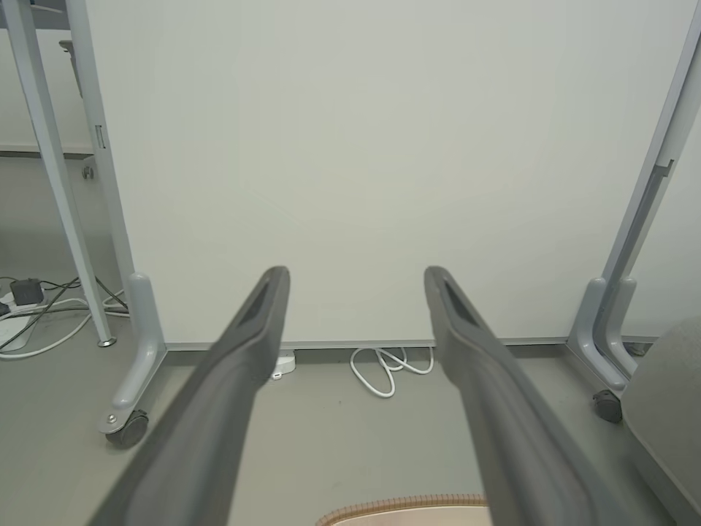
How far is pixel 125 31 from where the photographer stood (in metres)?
0.513

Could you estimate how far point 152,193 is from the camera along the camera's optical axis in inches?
24.58

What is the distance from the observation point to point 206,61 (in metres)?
0.536

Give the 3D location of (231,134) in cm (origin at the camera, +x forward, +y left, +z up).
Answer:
(58.6, 19.4, 21.2)

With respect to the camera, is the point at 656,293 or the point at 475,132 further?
the point at 656,293

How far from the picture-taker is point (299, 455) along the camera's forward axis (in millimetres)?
638

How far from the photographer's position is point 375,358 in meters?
0.862

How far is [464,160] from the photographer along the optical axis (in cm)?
62.4

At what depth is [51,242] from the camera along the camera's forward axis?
4.465 ft

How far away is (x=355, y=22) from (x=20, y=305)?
1.086 metres

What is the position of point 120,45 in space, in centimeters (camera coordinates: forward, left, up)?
(52.1, 34.2, 32.4)

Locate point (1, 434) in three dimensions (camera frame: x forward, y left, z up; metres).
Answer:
(0.649, 0.636, -0.313)

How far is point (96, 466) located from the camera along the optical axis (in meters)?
0.607

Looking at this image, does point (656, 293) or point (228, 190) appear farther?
point (656, 293)

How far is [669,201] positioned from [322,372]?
2.698 ft

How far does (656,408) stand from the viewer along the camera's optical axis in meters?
0.511

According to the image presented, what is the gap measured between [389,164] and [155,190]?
40.7cm

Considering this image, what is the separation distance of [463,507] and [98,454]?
1.994 feet

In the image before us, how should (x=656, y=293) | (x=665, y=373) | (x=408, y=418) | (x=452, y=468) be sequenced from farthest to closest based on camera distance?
1. (x=656, y=293)
2. (x=408, y=418)
3. (x=452, y=468)
4. (x=665, y=373)

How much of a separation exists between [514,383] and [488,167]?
640 millimetres

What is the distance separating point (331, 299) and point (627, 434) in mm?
577

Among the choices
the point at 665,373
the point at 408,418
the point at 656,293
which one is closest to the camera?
the point at 665,373

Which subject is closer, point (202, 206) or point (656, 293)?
point (202, 206)
